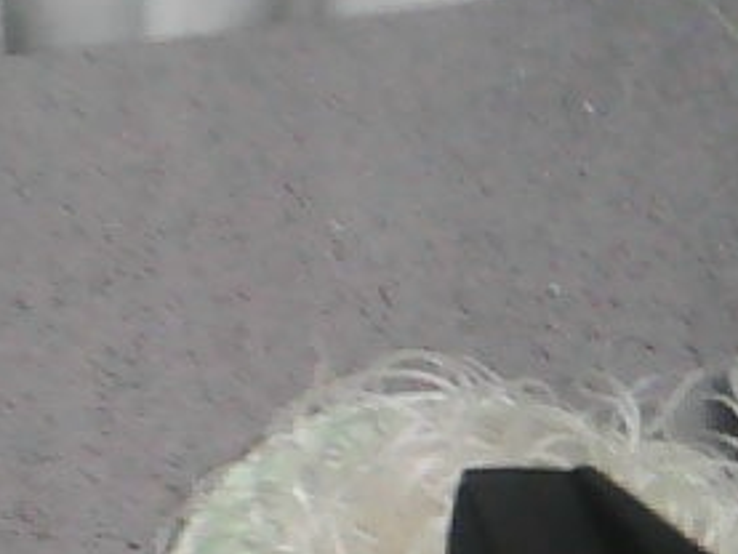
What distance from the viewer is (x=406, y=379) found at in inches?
18.06

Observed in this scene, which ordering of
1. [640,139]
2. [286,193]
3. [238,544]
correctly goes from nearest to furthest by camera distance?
[238,544], [286,193], [640,139]

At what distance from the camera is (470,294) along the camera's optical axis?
49.4 centimetres

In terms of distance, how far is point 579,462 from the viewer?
40.9 centimetres

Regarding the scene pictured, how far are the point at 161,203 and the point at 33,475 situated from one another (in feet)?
0.461

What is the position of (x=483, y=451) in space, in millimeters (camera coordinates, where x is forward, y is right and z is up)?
(362, 31, -47)

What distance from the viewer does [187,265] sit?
19.30 inches

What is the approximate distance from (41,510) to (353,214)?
0.592ft

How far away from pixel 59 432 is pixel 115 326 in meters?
0.052

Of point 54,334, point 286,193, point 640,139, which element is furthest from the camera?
point 640,139

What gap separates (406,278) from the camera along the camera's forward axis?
49.6 centimetres

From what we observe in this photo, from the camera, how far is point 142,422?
43.3 cm

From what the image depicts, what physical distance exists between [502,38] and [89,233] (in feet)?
0.771

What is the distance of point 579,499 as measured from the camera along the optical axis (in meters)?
0.110

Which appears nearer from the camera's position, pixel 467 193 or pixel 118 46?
pixel 467 193

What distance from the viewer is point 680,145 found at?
57.5 cm

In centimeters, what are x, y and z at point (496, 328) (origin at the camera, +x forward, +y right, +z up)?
(48.2, 4.6, -1.9)

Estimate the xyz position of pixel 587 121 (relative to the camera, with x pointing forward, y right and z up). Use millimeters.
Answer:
(582, 94, 68)

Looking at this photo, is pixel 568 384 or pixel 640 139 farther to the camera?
pixel 640 139

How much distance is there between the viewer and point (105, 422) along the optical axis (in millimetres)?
431

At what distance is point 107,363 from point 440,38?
0.257 metres

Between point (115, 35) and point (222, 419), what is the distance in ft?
0.815

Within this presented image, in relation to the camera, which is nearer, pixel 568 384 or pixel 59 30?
pixel 568 384
